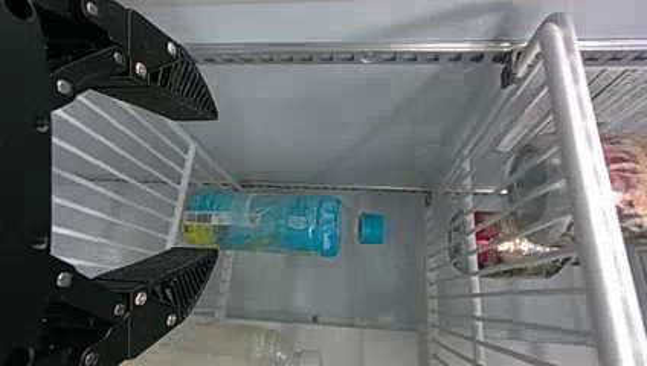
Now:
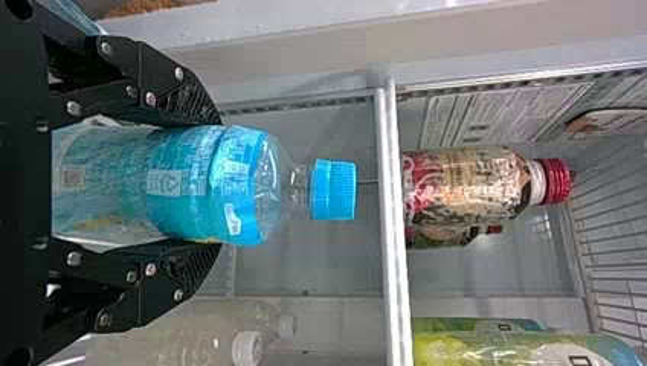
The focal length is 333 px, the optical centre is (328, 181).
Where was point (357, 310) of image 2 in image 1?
[382, 347]
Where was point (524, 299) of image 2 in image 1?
[588, 348]
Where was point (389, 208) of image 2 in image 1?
[597, 206]
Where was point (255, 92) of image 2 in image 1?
[330, 28]
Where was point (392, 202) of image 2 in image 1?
[600, 196]
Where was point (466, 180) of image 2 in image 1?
out of view
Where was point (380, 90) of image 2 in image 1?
[553, 27]
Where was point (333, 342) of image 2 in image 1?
out of view
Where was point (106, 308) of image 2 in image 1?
on the gripper
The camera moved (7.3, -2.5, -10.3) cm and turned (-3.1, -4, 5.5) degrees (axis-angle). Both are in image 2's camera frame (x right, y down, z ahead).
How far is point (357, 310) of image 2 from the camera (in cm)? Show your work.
In image 1: (382, 347)
Lens distortion: small
With the camera's turn undone = (382, 347) rotated by (3.1, 4, -5.5) degrees = (419, 321)
Shift in x = 419 − 357 = 62 px
Pixels from centre = 419 − 328 = 91 px
Depth = (focal length × move right − pixels from centre × move ahead) / shift = (333 × 7.3 − 91 × (-10.3)) / 62 = (2430.9 − (-937.3)) / 62 = 3368.2 / 62 = 54.3 cm
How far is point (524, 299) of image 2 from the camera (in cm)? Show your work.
In image 1: (588, 348)
Lens distortion: small
With the camera's turn undone = (588, 348) rotated by (3.1, 4, -5.5) degrees = (636, 308)
Shift in x = 636 − 524 = 112 px
Pixels from centre = 636 − 328 = 308 px
Depth = (focal length × move right − pixels from centre × move ahead) / shift = (333 × 7.3 − 308 × (-10.3)) / 112 = (2430.9 − (-3172.4)) / 112 = 5603.3 / 112 = 50.0 cm
